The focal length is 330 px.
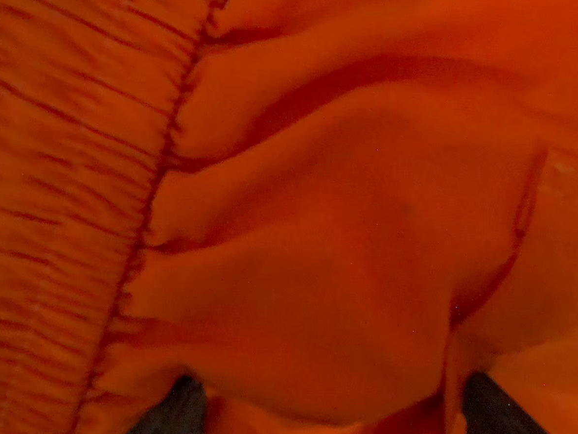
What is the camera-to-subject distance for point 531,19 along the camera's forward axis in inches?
2.76

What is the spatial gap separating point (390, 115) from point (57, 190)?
7.8cm

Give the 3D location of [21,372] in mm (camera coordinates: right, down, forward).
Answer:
(-63, 34, 88)

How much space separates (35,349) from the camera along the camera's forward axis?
0.09 metres

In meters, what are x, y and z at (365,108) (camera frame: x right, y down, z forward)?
(0.019, -0.024, 0.076)

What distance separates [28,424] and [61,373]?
15 millimetres

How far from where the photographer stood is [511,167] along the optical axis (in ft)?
0.24

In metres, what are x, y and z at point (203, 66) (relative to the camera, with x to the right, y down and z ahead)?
(-0.019, -0.032, 0.077)

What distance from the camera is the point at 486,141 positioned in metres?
0.07

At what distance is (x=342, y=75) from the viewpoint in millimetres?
77

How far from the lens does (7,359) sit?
87 millimetres

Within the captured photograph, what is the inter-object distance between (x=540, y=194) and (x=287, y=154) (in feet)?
0.20

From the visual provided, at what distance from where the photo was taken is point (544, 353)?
0.08m

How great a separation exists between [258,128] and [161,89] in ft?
0.08

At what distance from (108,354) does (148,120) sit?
0.06m

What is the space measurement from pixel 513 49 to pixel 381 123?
0.04m

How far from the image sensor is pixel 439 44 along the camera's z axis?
0.07m

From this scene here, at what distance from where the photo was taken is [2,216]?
8.1 cm
